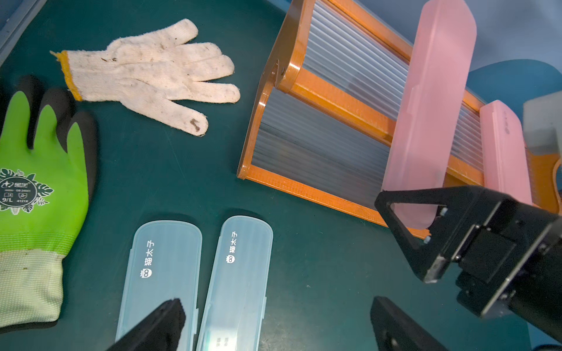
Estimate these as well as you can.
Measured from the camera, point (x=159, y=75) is 10.7 inches away.
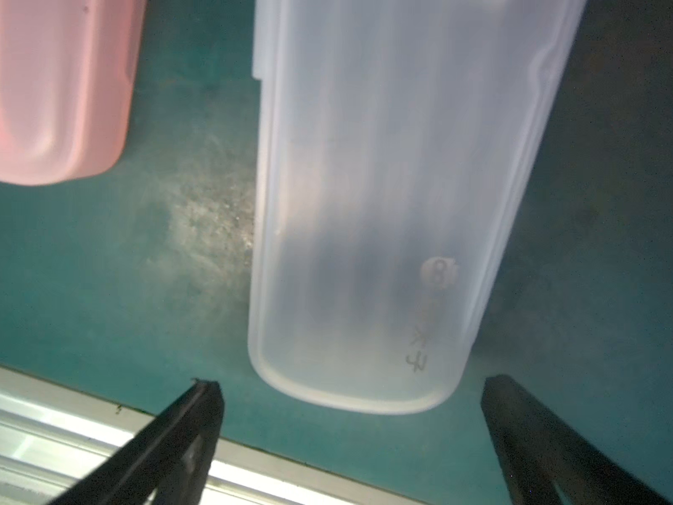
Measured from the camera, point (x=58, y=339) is 4.9 inches away.
